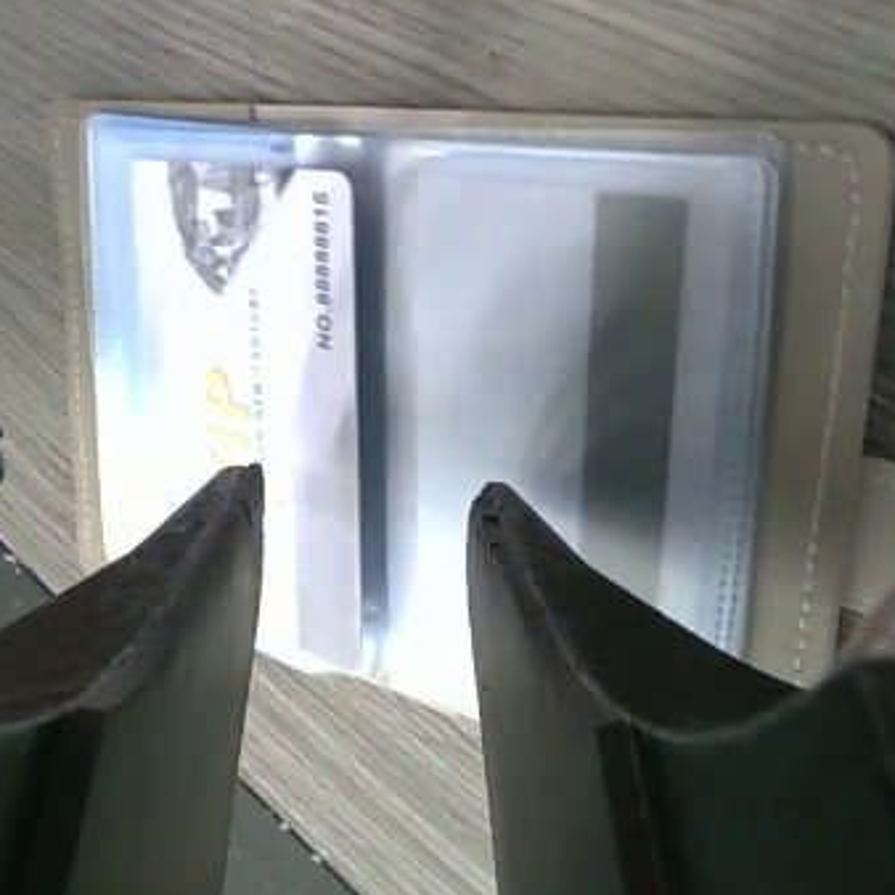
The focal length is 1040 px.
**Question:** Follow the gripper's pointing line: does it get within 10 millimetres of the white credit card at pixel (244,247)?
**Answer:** No.

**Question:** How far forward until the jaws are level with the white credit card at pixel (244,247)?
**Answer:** 0.045 metres forward.

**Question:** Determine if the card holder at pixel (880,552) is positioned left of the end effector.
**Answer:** No.

